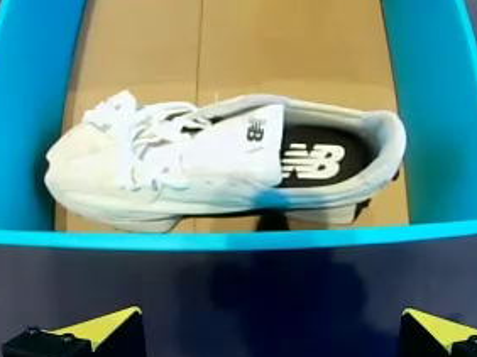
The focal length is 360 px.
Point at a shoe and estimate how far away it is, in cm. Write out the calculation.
Pixel: (136, 168)
Edge pixels: (223, 214), (226, 102)
Span in the image = sqrt((226 - 223)^2 + (214 - 102)^2) = 112 px
Actual span: about 7.6 cm
Distance from the camera = focal length * actual span / span in the image = 360 * 7.6 / 112 = 24.4 cm
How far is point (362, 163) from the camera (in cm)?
28.4
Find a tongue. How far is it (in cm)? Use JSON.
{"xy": [237, 146], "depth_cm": 21.7}
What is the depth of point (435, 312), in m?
0.334
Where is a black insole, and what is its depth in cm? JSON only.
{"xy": [320, 158], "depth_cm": 28.8}
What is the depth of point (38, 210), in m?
0.273
